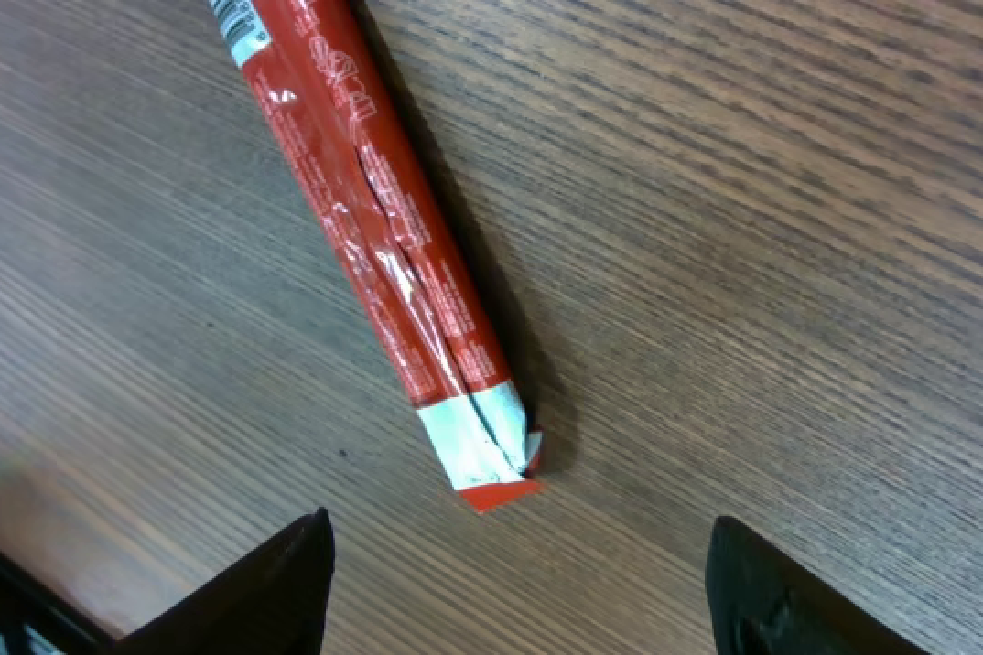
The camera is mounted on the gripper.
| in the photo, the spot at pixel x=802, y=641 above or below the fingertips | Below. |
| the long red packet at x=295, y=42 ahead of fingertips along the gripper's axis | 0.06 meters. |
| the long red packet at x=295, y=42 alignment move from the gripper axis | Left: 0.04 meters, up: 0.07 meters. |
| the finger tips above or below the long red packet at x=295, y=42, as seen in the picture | Below. |
